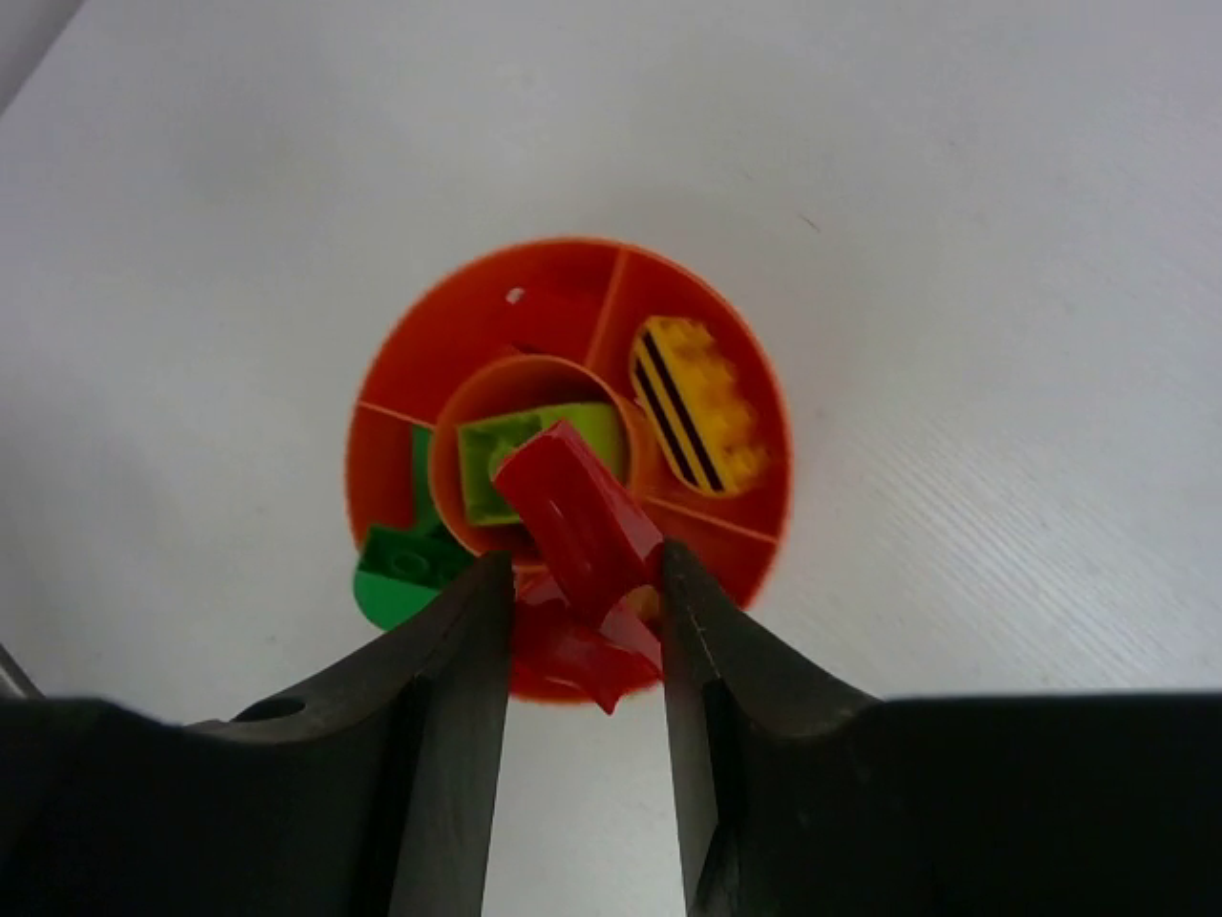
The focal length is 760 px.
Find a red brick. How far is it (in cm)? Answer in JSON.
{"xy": [575, 505], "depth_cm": 13.6}
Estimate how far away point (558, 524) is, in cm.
13.7
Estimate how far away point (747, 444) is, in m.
0.24
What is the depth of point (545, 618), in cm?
14.2
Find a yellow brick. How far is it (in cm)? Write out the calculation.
Location: (697, 402)
Edges: (655, 316), (739, 494)
Apparent size = sqrt((739 - 655)**2 + (494 - 316)**2) = 197 px
Physical size ~ 6.2 cm
Depth = focal length * physical size / apparent size = 760 * 6.2 / 197 = 23.9 cm
